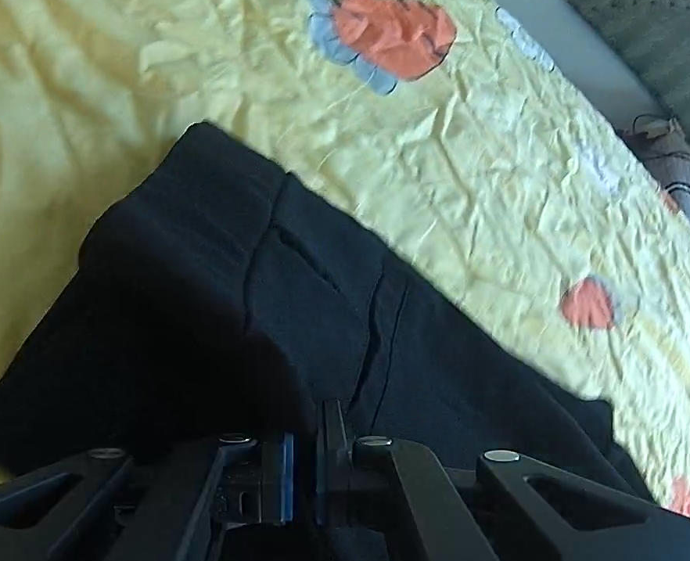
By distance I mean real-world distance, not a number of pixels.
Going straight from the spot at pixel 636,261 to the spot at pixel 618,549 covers 54 cm.
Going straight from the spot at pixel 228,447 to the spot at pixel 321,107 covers 27 cm.
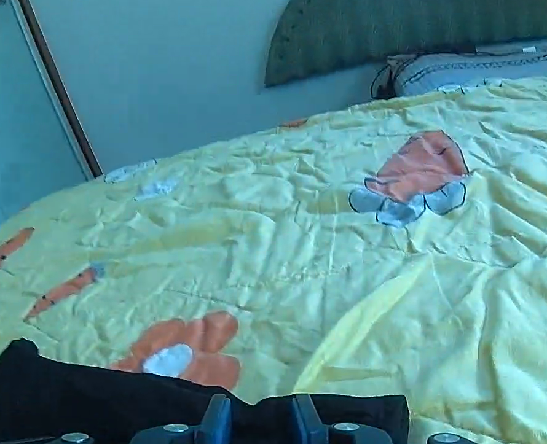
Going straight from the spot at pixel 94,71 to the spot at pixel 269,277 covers 151 cm.
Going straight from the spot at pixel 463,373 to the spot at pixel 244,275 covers 18 cm.
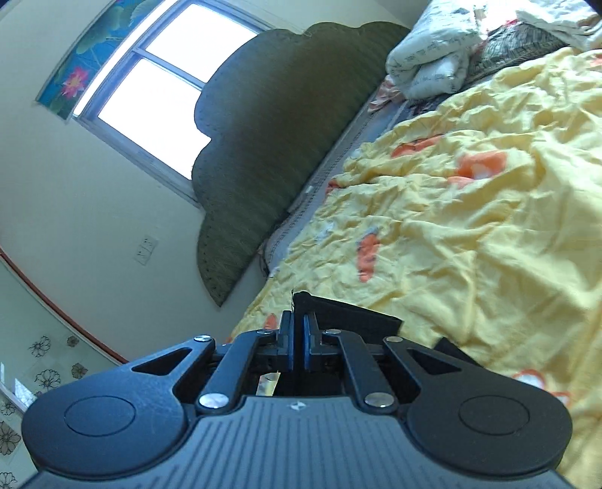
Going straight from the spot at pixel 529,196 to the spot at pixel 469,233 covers 7 cm.
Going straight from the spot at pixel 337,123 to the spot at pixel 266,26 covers 76 cm.
